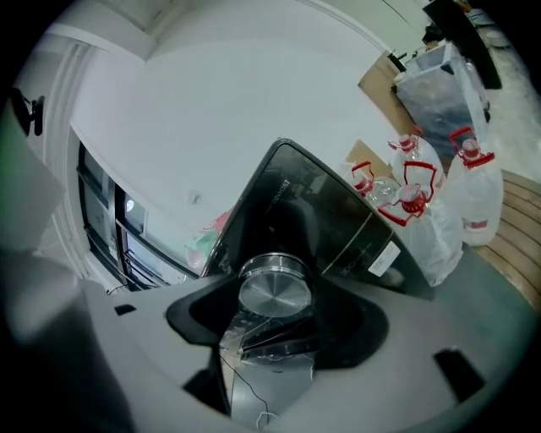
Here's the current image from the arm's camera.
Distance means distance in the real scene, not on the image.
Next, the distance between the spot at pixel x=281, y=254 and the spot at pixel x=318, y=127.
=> 86.8 cm
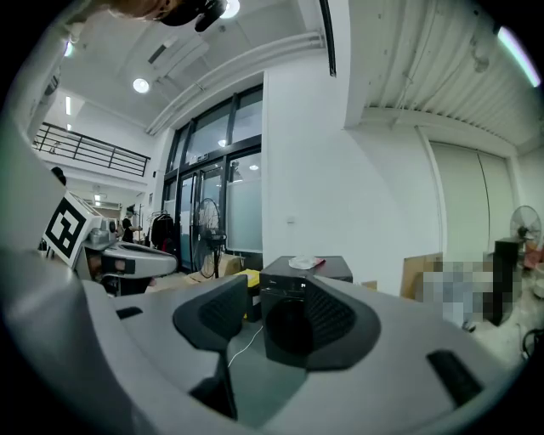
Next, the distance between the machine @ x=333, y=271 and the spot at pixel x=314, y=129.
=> 170.7 cm
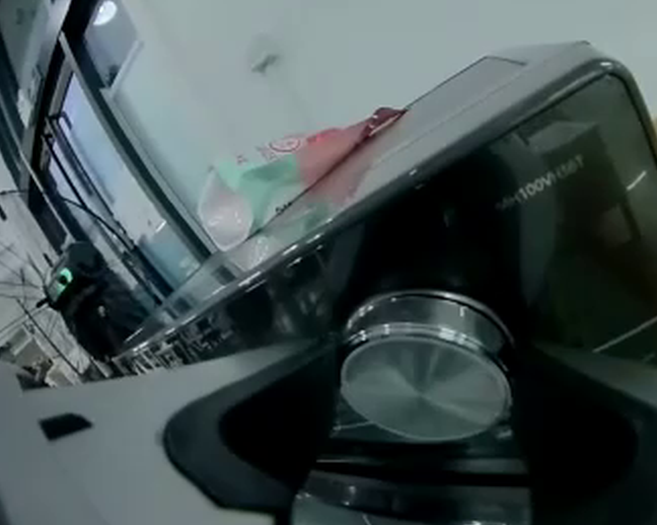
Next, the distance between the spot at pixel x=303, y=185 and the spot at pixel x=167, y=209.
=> 181.2 cm
